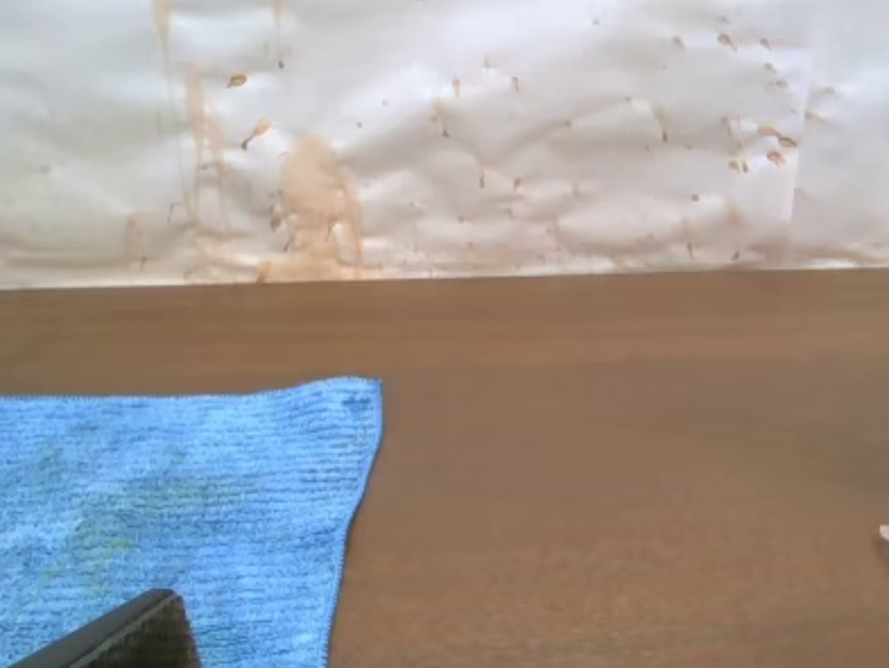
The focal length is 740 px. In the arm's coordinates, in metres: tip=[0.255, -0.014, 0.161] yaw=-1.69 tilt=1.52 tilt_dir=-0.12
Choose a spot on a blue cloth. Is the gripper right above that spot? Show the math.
Blue cloth: pixel (19, 508)
Spot straight below the gripper: below the image
Error right in the image ≈ -0.265 m
Error up in the image ≈ 0.197 m
Image right, in the arm's axes = (cos(yaw), sin(yaw)) = (cos(-1.69), sin(-1.69)) = (-0.119, -0.993)
Image up, in the arm's axes = (-sin(yaw), cos(yaw)) = (0.993, -0.119)
Move = error right · image right + error up · image up = -0.265 · (-0.119, -0.993) + 0.197 · (0.993, -0.119) = (0.227, 0.240) m
Goal = tip + move = (0.255, -0.014) + (0.227, 0.240) = (0.482, 0.226) m
Distance to move = √(0.227² + 0.240²) = 0.330 m
Lined up (within 0.02 m)? 0.330 ≥ 0.02, so no
